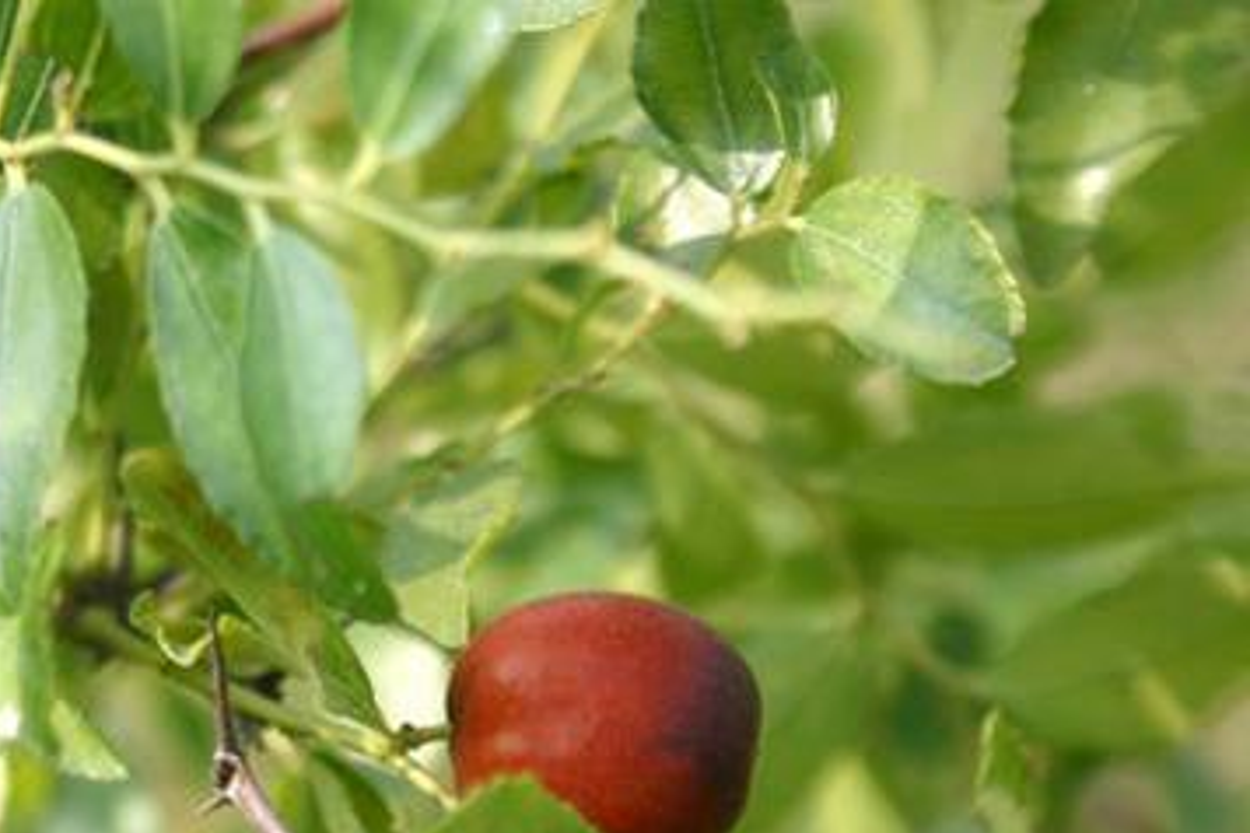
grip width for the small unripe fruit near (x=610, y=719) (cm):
1.5
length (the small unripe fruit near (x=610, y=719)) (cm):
2.2
